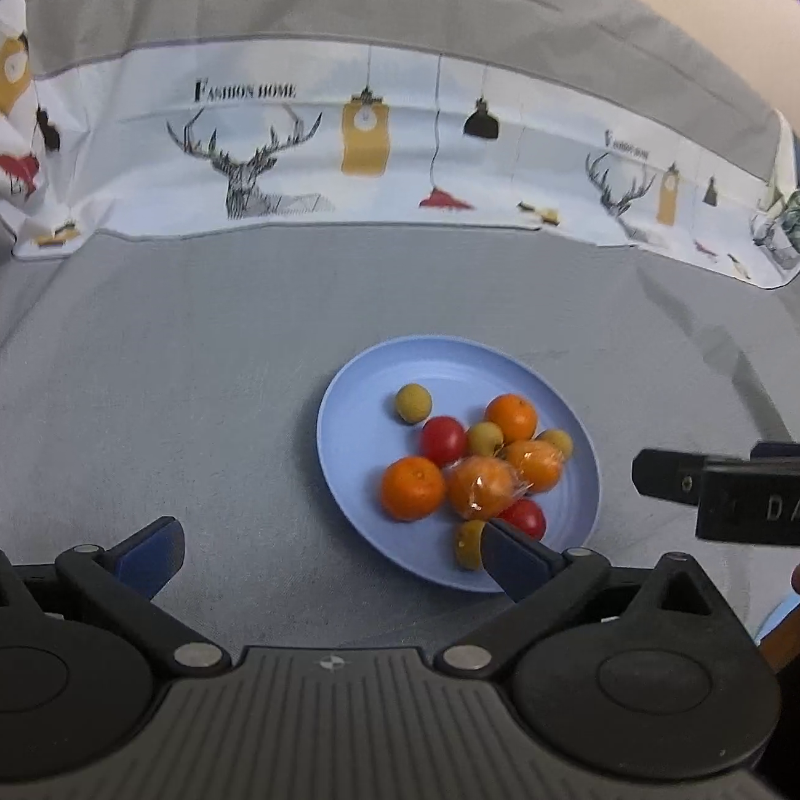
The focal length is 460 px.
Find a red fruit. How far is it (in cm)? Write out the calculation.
Pixel: (441, 437)
Edge pixels: (442, 416), (442, 466)
Apparent span = 466 - 416 = 50 px
True span ≈ 3.2 cm
Depth = focal length * true span / apparent span = 460 * 3.2 / 50 = 29.4 cm
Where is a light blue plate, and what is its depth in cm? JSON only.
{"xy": [359, 429], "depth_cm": 30.5}
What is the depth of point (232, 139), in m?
0.488
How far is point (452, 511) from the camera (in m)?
0.273
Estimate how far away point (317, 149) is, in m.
0.512
